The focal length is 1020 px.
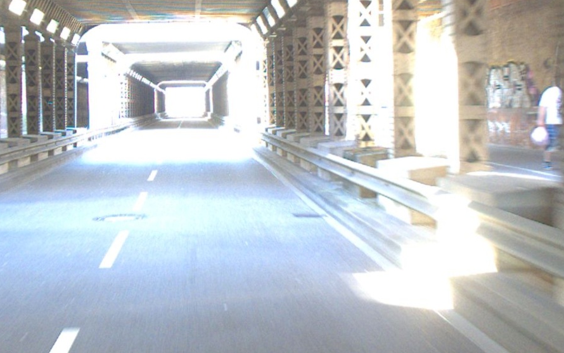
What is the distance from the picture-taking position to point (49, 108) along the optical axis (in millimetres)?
33628

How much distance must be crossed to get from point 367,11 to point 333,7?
3332mm

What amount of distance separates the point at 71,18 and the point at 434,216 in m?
26.7

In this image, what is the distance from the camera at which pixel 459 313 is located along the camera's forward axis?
812 centimetres

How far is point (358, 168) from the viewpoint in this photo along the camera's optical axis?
15730 mm

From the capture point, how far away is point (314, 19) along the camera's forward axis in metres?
24.2

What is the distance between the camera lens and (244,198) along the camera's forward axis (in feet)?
57.8

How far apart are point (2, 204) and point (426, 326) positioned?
11.7 metres

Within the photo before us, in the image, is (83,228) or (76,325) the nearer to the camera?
(76,325)

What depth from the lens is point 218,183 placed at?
20.3 meters

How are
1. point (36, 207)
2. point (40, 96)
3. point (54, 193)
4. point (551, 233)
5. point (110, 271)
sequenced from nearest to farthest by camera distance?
point (551, 233)
point (110, 271)
point (36, 207)
point (54, 193)
point (40, 96)

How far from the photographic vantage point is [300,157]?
25.4 meters

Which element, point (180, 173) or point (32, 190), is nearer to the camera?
point (32, 190)

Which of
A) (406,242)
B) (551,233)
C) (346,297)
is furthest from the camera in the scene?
(406,242)

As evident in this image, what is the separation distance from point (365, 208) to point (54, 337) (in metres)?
7.30

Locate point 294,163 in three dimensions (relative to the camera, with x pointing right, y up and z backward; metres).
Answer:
(0.29, 0.29, -24.08)

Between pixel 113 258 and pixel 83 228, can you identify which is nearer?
pixel 113 258

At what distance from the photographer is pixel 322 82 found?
960 inches

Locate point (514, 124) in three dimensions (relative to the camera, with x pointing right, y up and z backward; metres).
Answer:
(6.48, 1.40, -28.95)

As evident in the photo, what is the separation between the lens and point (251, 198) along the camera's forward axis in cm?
1764

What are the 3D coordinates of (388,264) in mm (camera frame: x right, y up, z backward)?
(1068, -842, -10505)

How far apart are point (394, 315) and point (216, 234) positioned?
5.10 metres

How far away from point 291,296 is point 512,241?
1848mm
